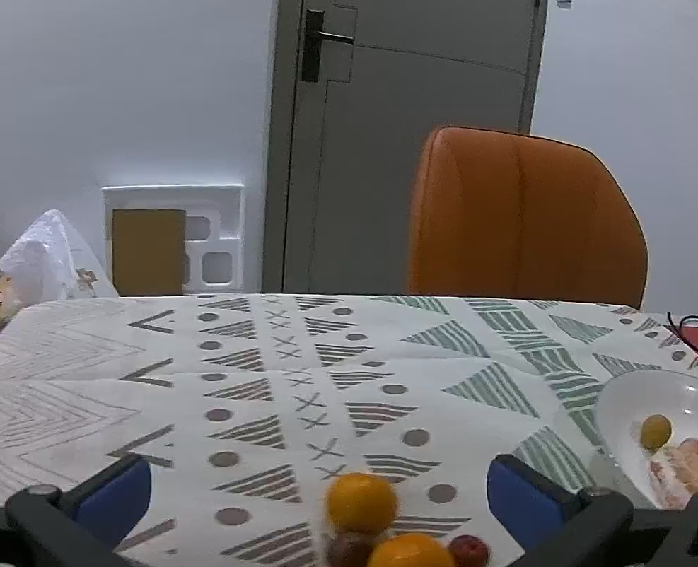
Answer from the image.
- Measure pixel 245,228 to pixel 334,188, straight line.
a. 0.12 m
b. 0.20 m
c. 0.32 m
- c
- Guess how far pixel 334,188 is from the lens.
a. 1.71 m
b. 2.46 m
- a
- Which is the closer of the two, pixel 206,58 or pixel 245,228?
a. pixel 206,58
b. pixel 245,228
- a
